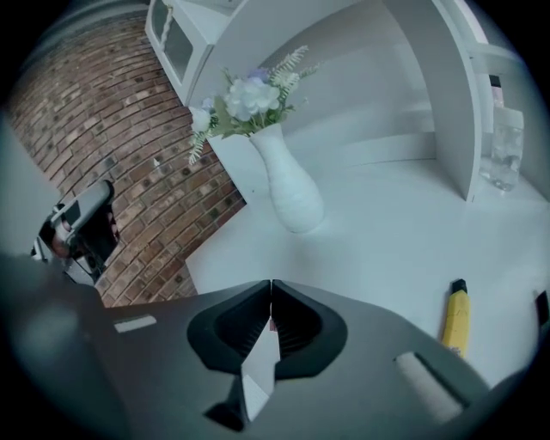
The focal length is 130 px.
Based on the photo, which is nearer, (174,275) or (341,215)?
(341,215)

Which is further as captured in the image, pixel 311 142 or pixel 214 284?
pixel 311 142

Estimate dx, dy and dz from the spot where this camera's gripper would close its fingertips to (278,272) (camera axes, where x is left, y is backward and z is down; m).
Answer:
(-0.014, -0.110, 0.044)

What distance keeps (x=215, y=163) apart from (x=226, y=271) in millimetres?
549

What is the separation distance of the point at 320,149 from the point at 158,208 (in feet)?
2.434

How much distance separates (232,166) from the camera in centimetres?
52.4

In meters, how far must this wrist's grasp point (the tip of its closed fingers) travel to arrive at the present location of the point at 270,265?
0.137

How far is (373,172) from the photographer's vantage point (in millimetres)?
310

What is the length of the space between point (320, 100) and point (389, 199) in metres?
0.438

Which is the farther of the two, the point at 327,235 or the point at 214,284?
the point at 214,284

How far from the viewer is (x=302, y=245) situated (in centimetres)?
24.0

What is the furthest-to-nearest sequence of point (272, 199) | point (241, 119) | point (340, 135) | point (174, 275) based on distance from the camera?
point (174, 275) → point (340, 135) → point (272, 199) → point (241, 119)

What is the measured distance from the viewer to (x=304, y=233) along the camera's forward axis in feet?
0.863

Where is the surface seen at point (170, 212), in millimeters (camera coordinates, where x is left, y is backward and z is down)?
(448, -478, -21)

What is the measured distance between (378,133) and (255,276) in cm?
58.1

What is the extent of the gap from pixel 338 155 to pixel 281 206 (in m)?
0.347

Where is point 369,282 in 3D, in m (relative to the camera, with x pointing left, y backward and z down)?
(-0.119, -0.131, 0.081)

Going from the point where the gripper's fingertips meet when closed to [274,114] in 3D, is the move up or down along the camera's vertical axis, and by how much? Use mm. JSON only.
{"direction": "up", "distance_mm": 206}

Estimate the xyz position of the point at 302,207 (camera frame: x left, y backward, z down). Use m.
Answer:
(-0.051, -0.230, -0.018)

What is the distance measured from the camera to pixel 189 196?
0.533 metres

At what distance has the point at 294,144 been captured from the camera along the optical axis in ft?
1.872

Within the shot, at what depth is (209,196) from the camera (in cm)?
59.9

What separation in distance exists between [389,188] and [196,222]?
2.341 feet

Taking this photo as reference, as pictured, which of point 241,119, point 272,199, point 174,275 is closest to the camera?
point 241,119

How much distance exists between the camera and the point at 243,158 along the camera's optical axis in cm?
55.7

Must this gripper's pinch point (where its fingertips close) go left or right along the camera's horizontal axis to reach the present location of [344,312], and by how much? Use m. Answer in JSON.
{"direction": "right", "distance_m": 0.044}

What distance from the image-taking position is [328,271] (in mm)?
173
